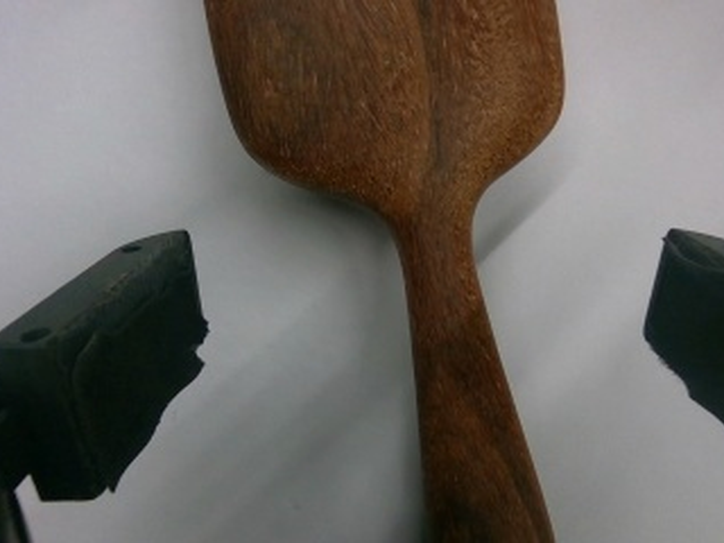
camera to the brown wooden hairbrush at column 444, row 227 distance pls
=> 0.11 metres
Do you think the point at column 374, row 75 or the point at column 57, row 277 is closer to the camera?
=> The point at column 374, row 75
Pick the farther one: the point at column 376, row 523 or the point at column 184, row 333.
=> The point at column 376, row 523
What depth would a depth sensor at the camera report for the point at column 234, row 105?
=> 0.11 metres
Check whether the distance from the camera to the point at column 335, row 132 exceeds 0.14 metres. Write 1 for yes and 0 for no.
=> 0
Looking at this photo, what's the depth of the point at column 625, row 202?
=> 0.15 metres
